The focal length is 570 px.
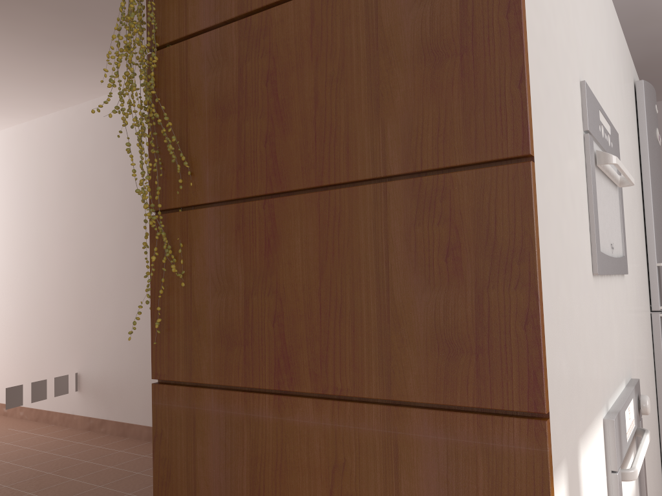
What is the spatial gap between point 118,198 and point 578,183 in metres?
3.60

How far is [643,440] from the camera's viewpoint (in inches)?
62.2

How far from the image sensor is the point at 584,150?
4.35 feet

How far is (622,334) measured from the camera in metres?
1.68

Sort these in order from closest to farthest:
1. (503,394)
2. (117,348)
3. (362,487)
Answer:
(503,394) → (362,487) → (117,348)

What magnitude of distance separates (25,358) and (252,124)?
14.5ft

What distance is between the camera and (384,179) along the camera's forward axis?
41.7 inches

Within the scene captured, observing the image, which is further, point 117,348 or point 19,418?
point 19,418

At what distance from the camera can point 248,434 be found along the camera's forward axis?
119cm

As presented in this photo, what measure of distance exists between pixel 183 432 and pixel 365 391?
1.62ft

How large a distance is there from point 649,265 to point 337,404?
2.06 m

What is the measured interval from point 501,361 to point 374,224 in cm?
32

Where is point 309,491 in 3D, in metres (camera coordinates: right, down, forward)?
(-0.04, 0.47, 1.10)

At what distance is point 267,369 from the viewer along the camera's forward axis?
117 cm

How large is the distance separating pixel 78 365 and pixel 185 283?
3.54 metres

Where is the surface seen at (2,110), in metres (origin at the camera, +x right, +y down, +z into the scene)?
(-2.61, -1.10, 4.56)

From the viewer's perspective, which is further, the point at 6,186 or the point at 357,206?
the point at 6,186

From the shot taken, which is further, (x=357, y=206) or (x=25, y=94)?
(x=25, y=94)

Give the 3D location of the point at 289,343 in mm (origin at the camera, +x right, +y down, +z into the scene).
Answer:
(-83, 191, 1140)

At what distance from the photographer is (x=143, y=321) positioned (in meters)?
3.98

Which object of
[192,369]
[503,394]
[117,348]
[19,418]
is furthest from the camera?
[19,418]

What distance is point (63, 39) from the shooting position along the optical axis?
3.33m

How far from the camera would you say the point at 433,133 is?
987 millimetres
